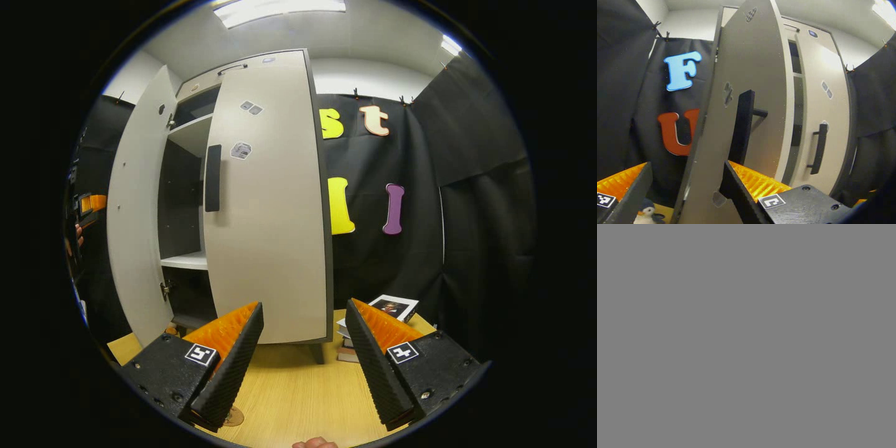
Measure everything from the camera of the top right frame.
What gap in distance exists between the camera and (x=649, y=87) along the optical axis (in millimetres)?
949

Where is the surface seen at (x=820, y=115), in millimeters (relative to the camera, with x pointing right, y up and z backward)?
(214, -17, -403)

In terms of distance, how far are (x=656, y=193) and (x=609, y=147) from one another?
0.569m

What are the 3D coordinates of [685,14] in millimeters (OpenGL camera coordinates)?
(-730, 1547, -1642)

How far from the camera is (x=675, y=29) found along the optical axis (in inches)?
62.28

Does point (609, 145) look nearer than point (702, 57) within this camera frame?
Yes

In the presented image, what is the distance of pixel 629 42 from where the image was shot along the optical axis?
0.628m

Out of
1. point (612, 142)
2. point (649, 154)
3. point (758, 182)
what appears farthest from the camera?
point (649, 154)

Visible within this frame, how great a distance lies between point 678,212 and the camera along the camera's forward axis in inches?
12.85

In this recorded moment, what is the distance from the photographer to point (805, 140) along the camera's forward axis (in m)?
0.372

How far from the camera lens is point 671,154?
97.3 cm

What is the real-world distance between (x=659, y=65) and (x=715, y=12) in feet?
4.605

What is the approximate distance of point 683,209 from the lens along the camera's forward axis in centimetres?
32.7

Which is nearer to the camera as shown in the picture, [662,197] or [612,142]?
[612,142]

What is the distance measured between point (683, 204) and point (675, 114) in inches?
32.53

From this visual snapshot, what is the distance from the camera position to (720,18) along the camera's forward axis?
479 millimetres

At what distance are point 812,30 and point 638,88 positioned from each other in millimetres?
1156

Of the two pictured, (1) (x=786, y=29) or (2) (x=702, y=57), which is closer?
(1) (x=786, y=29)

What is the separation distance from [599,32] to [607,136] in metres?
0.625

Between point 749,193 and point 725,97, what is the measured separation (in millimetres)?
243

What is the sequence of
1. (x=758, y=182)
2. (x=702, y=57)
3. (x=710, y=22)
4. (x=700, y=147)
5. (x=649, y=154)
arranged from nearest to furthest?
(x=758, y=182), (x=700, y=147), (x=649, y=154), (x=702, y=57), (x=710, y=22)

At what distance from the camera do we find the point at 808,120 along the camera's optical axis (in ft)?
1.270

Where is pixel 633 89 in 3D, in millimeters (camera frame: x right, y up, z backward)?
(-738, 163, -816)
